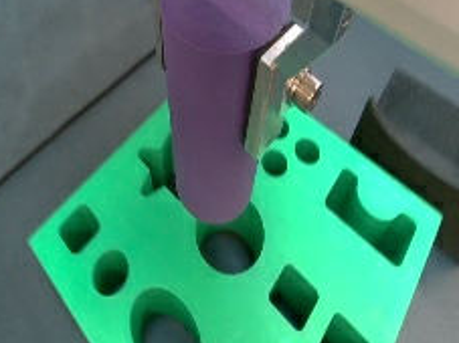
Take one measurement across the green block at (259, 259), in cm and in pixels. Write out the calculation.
Real size ≈ 28.3 cm
Edge pixels: (39, 259), (425, 259)
Apparent size = 425 - 39 = 386 px
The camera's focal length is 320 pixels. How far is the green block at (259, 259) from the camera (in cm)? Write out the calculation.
Distance from the camera = focal length · real size / apparent size = 320 · 28.3 / 386 = 23.5 cm
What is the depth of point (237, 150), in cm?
14.1
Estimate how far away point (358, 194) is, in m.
0.25
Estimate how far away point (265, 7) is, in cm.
11.6
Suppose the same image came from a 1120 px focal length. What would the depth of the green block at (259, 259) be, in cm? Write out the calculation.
Distance from the camera = focal length · real size / apparent size = 1120 · 28.3 / 386 = 82.1 cm
